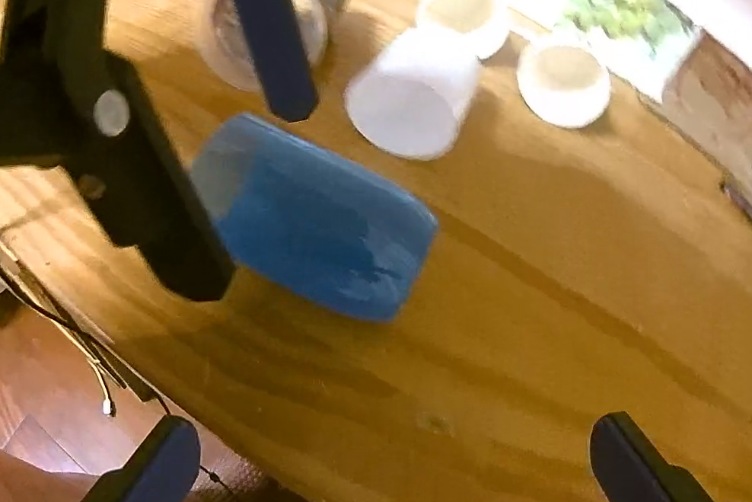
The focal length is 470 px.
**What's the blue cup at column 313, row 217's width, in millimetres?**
About 57 mm, judging by the image.

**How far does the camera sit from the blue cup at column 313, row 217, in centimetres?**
I'd say 17.5 cm.

